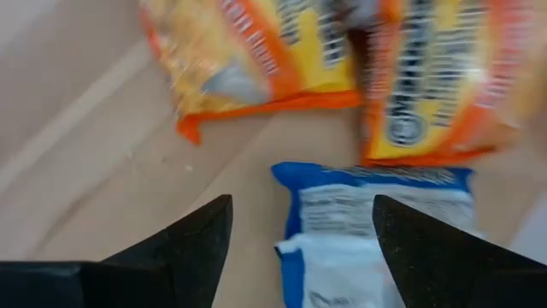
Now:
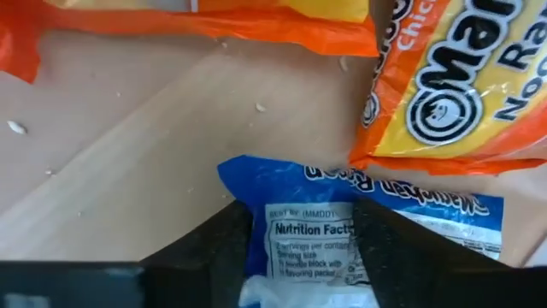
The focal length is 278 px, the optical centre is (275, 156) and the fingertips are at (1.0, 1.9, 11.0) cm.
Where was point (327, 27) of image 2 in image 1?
[331, 95]
